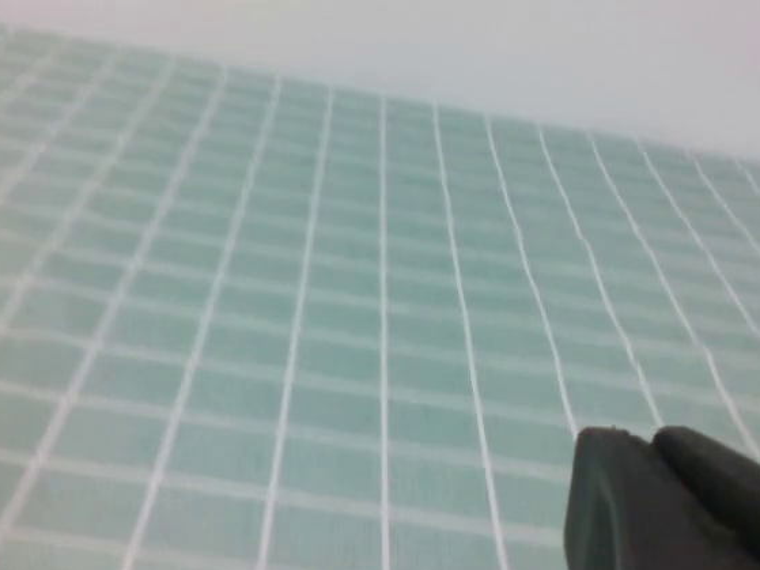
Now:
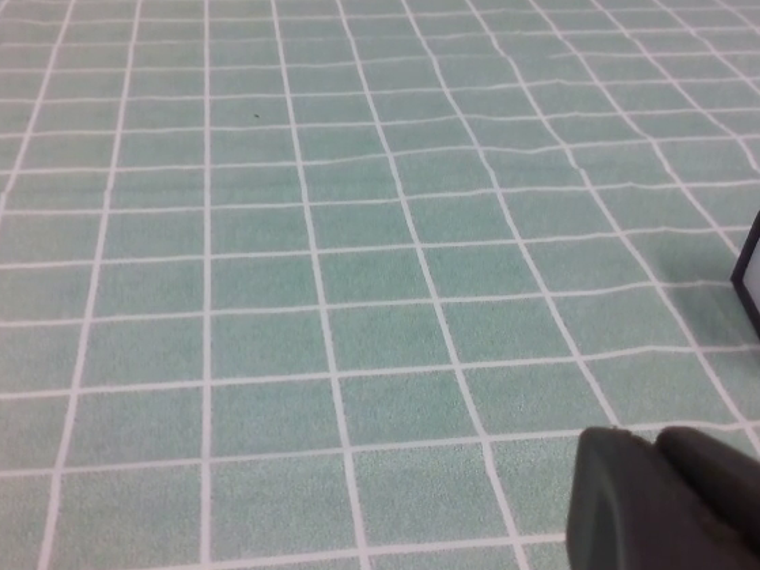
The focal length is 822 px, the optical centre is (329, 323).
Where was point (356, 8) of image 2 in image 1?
[455, 166]
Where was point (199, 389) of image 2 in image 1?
[264, 503]
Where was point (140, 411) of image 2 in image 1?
[210, 513]
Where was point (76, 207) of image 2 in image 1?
[182, 306]
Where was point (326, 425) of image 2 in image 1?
[372, 563]
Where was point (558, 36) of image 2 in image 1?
[635, 229]
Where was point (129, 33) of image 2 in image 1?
[251, 150]
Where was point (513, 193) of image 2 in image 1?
[571, 375]
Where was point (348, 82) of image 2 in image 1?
[438, 235]
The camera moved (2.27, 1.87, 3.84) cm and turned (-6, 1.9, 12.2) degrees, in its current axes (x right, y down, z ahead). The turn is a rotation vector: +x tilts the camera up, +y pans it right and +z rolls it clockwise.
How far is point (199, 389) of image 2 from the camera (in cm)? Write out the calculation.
In image 1: (264, 503)
Lens distortion: small
Without the rotation = (264, 503) rotated by (6, -1.9, -12.2) degrees = (268, 428)
Parallax in x = 268 - 199 = 69 px
Pixels from centre = 268 - 329 = -61 px
Depth = (focal length * move right - pixels from centre * move ahead) / parallax = (822 * 2.27 - (-61) * 3.84) / 69 = (1865.94 - (-234.24)) / 69 = 2100.18 / 69 = 30.4 cm
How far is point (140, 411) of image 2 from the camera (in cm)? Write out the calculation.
In image 1: (210, 513)
Lens distortion: small
Without the rotation = (210, 513) rotated by (6, -1.9, -12.2) degrees = (218, 449)
Parallax in x = 218 - 140 = 78 px
Pixels from centre = 218 - 329 = -111 px
Depth = (focal length * move right - pixels from centre * move ahead) / parallax = (822 * 2.27 - (-111) * 3.84) / 78 = (1865.94 - (-426.24)) / 78 = 2292.18 / 78 = 29.4 cm
